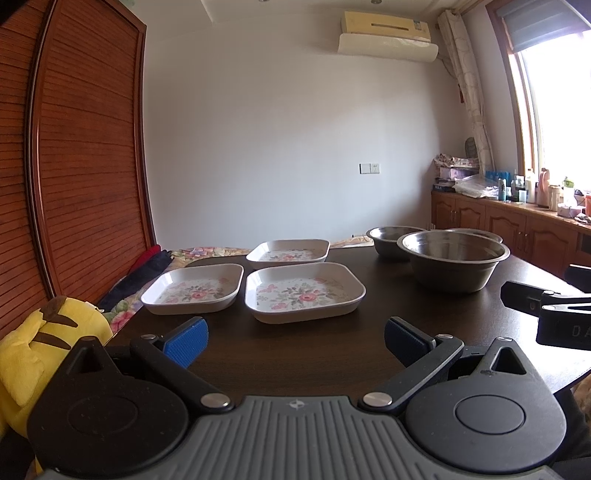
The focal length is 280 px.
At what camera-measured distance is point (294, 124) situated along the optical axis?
6.660ft

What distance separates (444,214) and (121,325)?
7.493ft

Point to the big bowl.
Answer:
(453, 260)

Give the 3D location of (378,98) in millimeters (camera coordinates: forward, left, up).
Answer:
(1973, -663, 1335)

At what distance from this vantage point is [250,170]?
212.4 centimetres

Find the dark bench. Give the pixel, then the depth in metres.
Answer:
(296,355), 0.248 metres

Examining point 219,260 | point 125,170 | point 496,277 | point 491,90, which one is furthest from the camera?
point 491,90

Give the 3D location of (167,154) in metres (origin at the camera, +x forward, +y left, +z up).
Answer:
(2.042, 1.122, 0.878)

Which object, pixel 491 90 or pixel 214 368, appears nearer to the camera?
pixel 214 368

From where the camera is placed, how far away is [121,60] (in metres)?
0.821

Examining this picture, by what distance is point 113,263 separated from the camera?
93.7cm

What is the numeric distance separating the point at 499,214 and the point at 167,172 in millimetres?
2522

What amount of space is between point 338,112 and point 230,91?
2.993 ft

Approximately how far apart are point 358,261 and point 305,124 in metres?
1.881

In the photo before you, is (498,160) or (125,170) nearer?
(125,170)

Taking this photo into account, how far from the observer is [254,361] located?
0.795 ft

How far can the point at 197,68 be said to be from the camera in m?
1.832

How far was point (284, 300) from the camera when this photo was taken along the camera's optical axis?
357mm

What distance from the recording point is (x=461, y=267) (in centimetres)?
29.2
